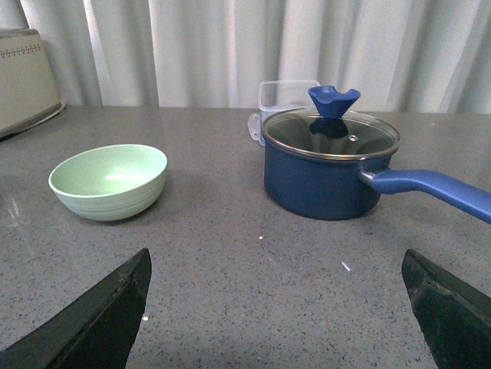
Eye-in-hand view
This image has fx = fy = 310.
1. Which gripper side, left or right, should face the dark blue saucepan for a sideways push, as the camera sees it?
right
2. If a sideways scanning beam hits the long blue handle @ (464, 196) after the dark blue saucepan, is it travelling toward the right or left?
right
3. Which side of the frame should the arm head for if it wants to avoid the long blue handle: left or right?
left
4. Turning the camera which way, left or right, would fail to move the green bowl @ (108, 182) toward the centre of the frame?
right
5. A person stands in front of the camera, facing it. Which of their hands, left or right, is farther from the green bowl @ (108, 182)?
left
